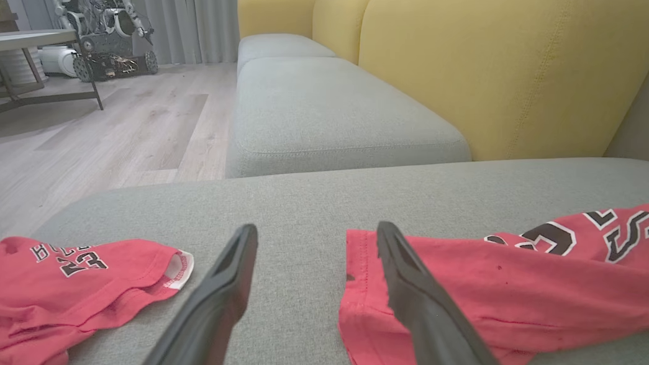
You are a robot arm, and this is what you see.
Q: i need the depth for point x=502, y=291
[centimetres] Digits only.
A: 20.8
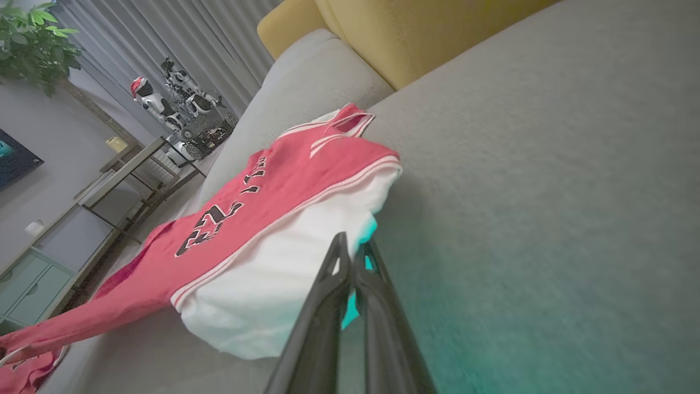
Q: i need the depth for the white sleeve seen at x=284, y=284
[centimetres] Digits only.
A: 12.8
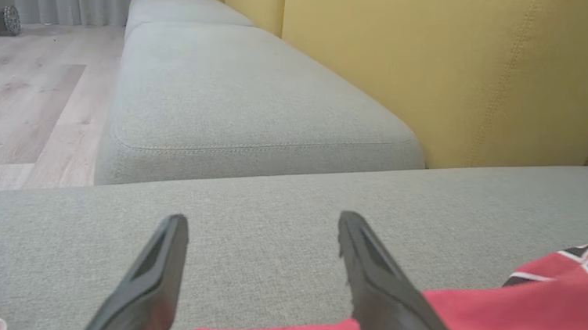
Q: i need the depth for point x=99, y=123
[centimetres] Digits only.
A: 140.3
